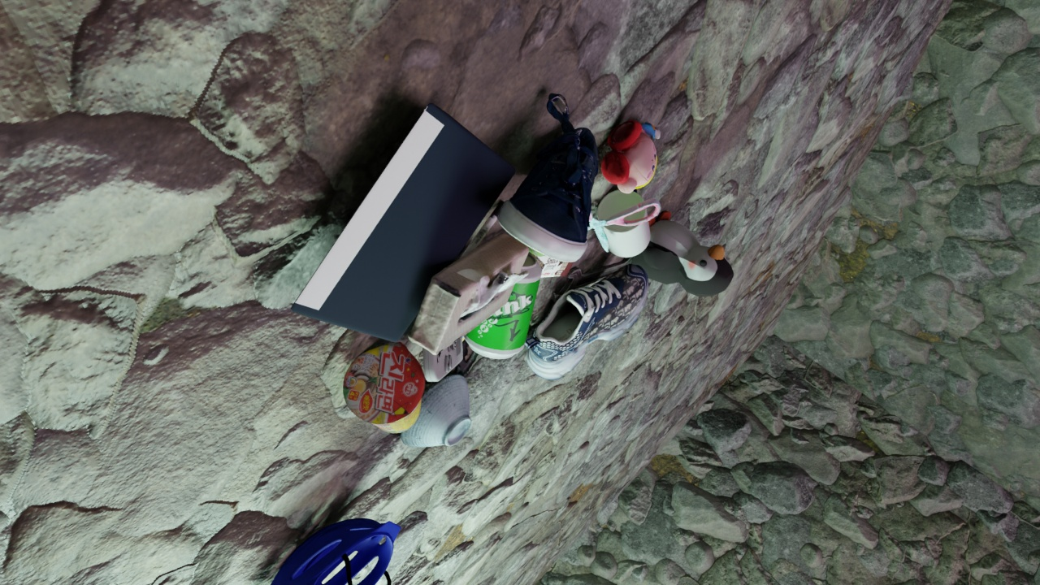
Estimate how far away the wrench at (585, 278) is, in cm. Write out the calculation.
Opposite edges: (554, 291), (630, 258)
Physical size across the line of sight ≈ 15.3 cm
Size in the image = √((630 − 554)² + (291 − 258)²) = 83 px
Focal length ≈ 750 px
Depth = focal length × physical size / size in the image = 750 × 15.3 / 83 = 138.3 cm
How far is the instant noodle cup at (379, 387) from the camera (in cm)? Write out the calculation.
Opposite edges: (388, 342), (388, 432)
Physical size across the line of sight ≈ 11.7 cm
Size in the image = 432 − 342 = 90 px
Depth = focal length × physical size / size in the image = 750 × 11.7 / 90 = 97.5 cm
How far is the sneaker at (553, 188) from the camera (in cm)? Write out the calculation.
Opposite edges: (587, 128), (533, 251)
Physical size across the line of sight ≈ 15.6 cm
Size in the image = √((587 − 533)² + (251 − 128)²) = 134 px
Depth = focal length × physical size / size in the image = 750 × 15.6 / 134 = 87.3 cm
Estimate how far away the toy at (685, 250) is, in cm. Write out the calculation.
Opposite edges: (649, 229), (732, 279)
Physical size across the line of sight ≈ 18.6 cm
Size in the image = √((732 − 649)² + (279 − 229)²) = 97 px
Depth = focal length × physical size / size in the image = 750 × 18.6 / 97 = 143.8 cm
